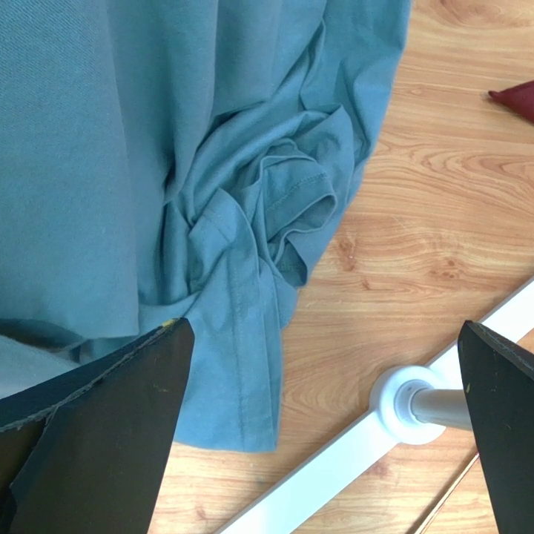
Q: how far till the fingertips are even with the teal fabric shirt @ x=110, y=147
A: Looks like 6.6 centimetres.
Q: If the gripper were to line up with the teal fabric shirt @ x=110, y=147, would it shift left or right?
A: Left, as far as I can tell.
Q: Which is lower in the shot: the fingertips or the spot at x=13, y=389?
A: The spot at x=13, y=389 is lower in the shot.
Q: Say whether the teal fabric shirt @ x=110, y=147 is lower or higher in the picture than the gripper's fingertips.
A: In the picture, the teal fabric shirt @ x=110, y=147 appears higher than the gripper's fingertips.
